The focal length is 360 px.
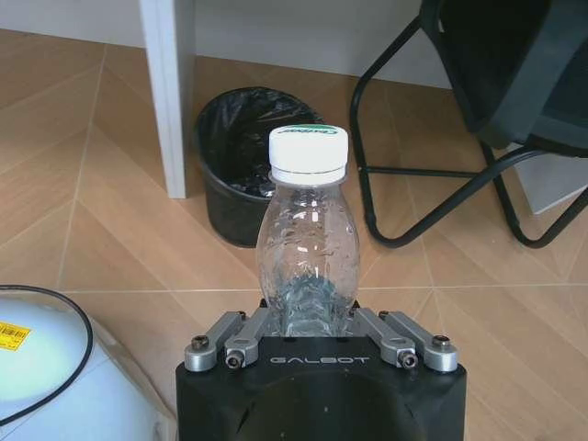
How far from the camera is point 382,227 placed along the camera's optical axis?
0.917 metres

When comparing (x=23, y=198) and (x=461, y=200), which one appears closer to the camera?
(x=461, y=200)

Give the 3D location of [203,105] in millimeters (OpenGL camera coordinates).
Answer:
(-233, 322, -966)

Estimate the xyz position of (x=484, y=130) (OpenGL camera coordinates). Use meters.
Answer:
(0.286, 0.139, -0.523)

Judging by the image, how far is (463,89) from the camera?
1.885 ft

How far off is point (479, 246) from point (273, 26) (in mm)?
806

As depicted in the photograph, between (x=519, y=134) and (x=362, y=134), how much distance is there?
56.0 cm

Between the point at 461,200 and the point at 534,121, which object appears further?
the point at 461,200

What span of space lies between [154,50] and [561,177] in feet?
3.428

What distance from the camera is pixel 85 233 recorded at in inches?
29.20

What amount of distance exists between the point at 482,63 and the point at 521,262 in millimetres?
626

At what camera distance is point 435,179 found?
1.018 m

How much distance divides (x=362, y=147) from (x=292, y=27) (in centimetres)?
37.5

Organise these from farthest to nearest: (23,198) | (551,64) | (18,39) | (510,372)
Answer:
1. (18,39)
2. (510,372)
3. (23,198)
4. (551,64)

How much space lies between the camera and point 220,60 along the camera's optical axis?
103.5 centimetres

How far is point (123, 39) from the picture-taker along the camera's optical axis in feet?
3.175

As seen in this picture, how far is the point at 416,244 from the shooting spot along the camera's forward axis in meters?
0.912

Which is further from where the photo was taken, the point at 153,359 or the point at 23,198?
the point at 23,198

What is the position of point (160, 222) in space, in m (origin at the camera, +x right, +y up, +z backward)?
(-0.283, 0.004, -0.784)

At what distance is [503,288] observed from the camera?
0.912 meters

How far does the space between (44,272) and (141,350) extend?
9.73 inches

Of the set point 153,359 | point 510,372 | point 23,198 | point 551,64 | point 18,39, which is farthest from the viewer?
point 18,39

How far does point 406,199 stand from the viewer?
38.12 inches
